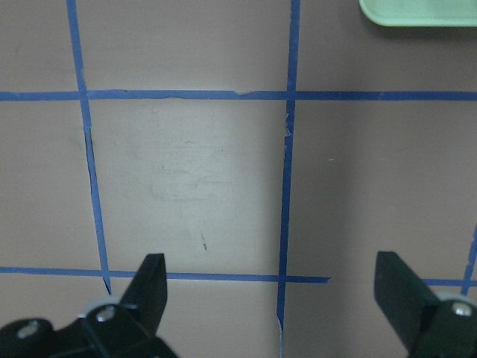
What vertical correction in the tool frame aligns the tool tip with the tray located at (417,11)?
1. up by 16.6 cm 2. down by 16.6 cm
1
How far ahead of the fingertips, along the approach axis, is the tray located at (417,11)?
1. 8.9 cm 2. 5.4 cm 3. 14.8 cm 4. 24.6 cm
4
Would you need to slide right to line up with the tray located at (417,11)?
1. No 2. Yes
2
